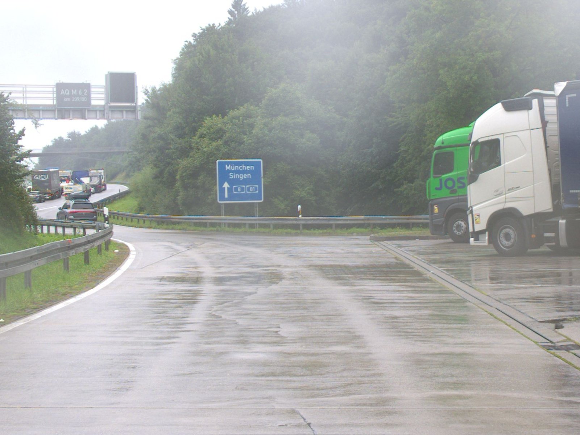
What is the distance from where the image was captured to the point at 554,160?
2923cm

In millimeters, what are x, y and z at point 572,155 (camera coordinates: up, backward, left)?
(1421, -28662, -6507)

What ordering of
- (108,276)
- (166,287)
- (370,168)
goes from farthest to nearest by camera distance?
(370,168)
(108,276)
(166,287)

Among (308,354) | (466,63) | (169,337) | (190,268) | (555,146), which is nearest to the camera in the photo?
(308,354)

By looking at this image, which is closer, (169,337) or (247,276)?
(169,337)

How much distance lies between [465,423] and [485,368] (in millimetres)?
2855

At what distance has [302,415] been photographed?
8.76 metres

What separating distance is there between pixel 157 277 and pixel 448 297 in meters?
7.00

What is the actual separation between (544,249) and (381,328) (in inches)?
626

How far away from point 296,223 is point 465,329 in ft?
185

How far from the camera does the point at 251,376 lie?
10758mm

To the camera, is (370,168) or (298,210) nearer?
(298,210)

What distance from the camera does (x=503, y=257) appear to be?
30318 millimetres

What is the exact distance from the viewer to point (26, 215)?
4141 centimetres

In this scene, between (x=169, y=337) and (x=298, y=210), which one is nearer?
(x=169, y=337)

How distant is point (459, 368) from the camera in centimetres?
1117

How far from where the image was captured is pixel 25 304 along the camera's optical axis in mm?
17024

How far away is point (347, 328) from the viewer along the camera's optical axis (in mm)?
14415

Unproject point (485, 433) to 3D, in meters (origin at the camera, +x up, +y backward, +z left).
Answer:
(-1.40, -8.11, -1.28)

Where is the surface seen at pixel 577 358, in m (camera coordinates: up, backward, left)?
(-1.35, -12.01, -2.77)

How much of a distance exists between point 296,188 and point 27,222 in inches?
1205

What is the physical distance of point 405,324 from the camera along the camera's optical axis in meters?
15.3

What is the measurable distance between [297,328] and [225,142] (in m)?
58.2
